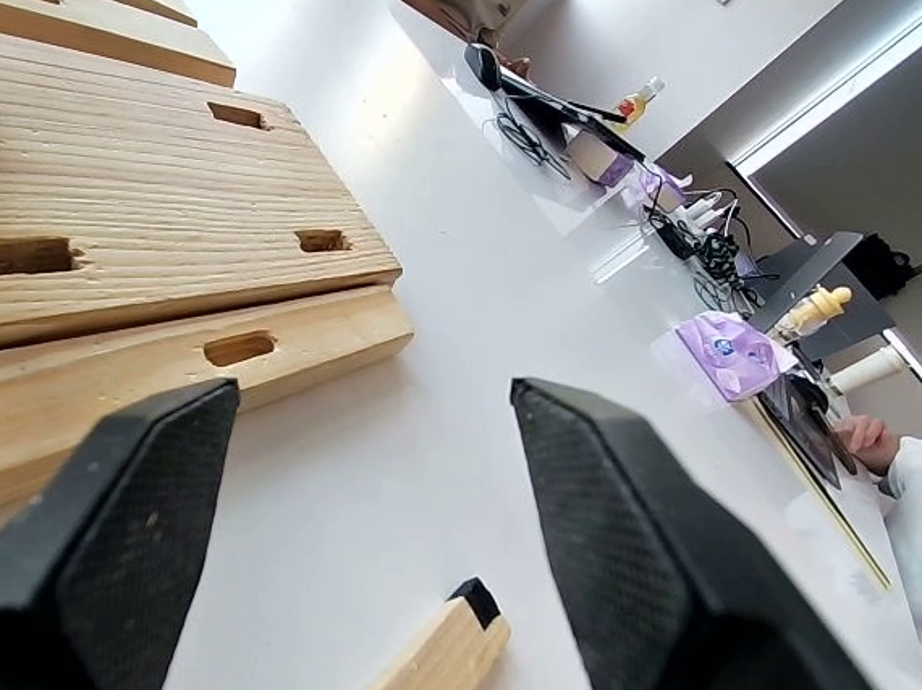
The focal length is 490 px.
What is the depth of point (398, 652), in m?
0.171
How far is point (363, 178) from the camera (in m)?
0.361
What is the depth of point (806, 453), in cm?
72.9
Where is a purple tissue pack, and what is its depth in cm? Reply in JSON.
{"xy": [736, 356], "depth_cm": 63.3}
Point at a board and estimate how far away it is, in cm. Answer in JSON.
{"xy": [75, 194], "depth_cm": 16.6}
